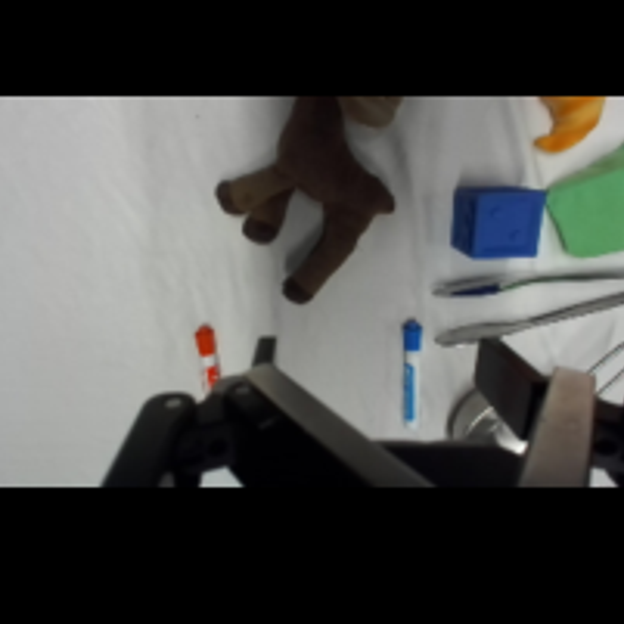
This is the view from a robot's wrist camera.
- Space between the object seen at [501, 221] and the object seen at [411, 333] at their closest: 83 mm
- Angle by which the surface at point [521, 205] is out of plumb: 89°
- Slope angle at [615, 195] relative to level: 22°
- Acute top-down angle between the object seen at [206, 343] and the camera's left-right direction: 90°
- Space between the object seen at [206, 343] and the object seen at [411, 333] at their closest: 196 mm
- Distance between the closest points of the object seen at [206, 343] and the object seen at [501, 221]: 252 mm
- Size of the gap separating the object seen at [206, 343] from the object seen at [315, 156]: 94 mm
